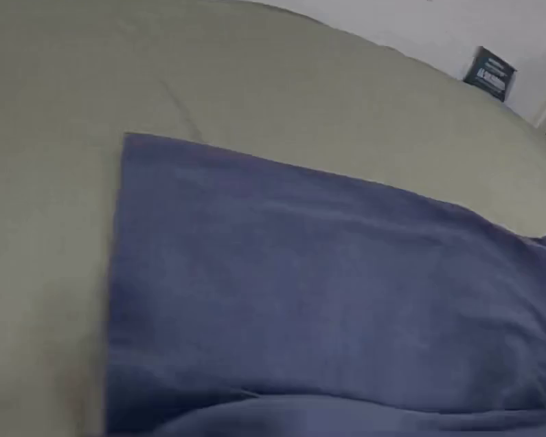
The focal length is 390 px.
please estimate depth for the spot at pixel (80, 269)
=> In this image, the depth of the spot at pixel (80, 269) is roughly 17.7 centimeters.
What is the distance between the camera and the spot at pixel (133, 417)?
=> In camera coordinates, the spot at pixel (133, 417) has a depth of 13.6 centimeters.
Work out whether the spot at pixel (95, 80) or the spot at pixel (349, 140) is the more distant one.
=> In terms of distance to the camera, between the spot at pixel (95, 80) and the spot at pixel (349, 140) the larger belongs to the spot at pixel (349, 140).
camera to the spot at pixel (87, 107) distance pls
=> The spot at pixel (87, 107) has a depth from the camera of 28.4 centimeters.
